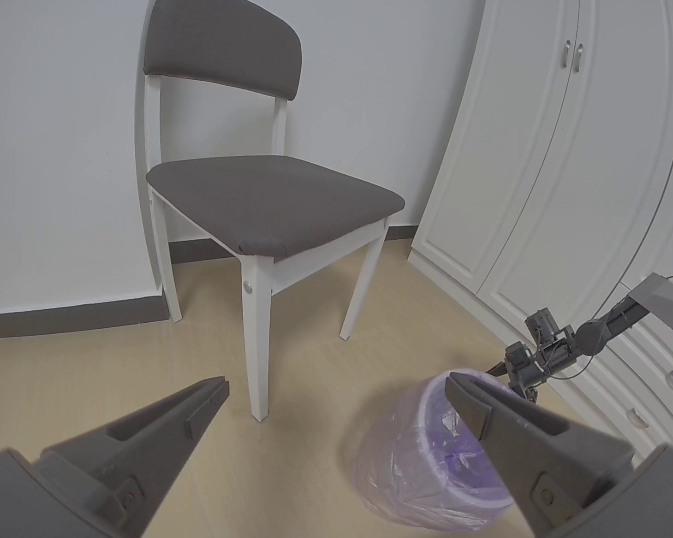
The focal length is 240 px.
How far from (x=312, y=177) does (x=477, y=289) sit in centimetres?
81.1

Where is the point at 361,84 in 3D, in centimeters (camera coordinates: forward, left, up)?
(76.3, -9.8, 70.3)

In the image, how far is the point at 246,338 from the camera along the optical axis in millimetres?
304

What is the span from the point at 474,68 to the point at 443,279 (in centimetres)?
91.9

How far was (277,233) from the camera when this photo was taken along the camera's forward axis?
22.2 cm

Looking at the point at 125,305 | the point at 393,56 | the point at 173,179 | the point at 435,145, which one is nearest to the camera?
the point at 173,179

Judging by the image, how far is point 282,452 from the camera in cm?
40.1

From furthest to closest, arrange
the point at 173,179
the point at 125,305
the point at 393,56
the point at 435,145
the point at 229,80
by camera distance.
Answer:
the point at 435,145
the point at 393,56
the point at 125,305
the point at 229,80
the point at 173,179

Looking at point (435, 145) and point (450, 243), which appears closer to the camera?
point (450, 243)

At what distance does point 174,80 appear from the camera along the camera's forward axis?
1.558ft

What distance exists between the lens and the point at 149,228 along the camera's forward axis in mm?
457

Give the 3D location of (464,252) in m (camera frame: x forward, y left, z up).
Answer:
(0.918, -0.530, 0.065)

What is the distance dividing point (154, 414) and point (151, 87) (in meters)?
0.52

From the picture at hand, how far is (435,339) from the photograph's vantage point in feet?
2.53

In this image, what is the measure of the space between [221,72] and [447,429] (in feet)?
2.59

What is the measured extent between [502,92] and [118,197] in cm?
120.9

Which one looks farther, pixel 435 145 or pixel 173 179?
pixel 435 145

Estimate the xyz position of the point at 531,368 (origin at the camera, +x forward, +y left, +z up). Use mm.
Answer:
(358, -369, -191)

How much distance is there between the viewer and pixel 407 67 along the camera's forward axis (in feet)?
2.61

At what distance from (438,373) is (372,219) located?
21.71 inches

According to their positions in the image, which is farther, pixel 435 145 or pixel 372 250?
pixel 435 145

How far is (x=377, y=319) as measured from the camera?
0.80 meters

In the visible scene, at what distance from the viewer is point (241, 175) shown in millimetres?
358
